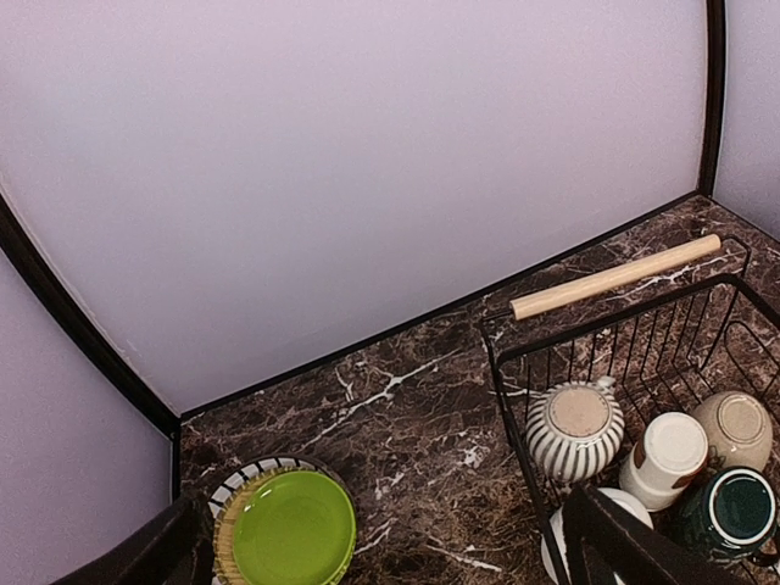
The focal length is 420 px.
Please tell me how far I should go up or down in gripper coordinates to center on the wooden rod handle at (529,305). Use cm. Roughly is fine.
down: 6cm
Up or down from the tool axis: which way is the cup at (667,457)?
down
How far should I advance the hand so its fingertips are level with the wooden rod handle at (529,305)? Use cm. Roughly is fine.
25cm
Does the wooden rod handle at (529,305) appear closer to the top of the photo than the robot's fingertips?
yes
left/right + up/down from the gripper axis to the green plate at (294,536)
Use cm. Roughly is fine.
left: 10cm / down: 32cm
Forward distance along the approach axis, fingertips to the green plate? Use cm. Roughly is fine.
19cm
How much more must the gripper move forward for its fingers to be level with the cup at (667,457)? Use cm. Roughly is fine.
14cm
